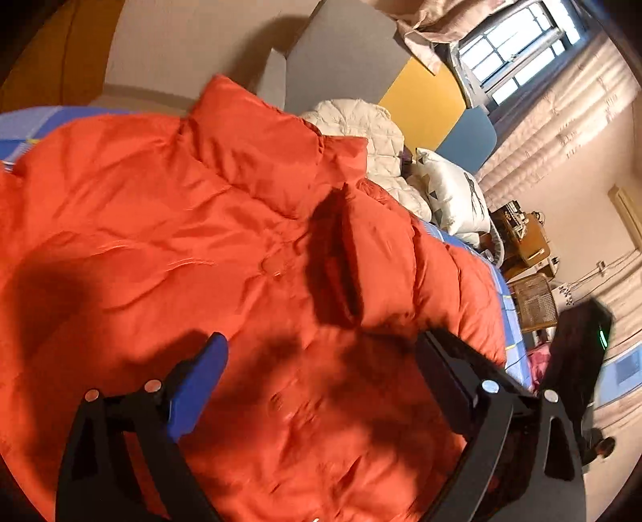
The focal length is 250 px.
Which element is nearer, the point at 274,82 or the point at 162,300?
the point at 162,300

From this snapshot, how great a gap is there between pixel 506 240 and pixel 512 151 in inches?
31.78

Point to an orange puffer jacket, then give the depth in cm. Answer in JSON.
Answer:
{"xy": [169, 249], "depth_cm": 14.6}

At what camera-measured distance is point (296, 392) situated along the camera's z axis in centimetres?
15.1

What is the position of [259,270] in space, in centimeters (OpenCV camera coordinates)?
(-4.5, 0.0, 18.1)

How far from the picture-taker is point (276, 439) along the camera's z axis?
0.13 m

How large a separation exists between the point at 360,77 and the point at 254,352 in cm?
91.8

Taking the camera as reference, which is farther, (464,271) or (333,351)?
(464,271)

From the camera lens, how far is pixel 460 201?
762mm

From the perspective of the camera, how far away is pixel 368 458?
5.69 inches

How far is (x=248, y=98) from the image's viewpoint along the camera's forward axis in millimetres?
196

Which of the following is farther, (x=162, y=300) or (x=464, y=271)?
(x=464, y=271)

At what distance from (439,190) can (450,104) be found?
476 mm

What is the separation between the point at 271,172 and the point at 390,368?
19.9cm

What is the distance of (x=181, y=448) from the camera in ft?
0.31

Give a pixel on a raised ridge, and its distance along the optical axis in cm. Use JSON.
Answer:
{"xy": [381, 261], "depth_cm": 21.2}

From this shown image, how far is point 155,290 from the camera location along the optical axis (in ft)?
0.43

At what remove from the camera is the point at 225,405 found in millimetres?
123

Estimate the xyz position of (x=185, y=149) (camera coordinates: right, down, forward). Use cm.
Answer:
(-11.7, -10.5, 17.4)
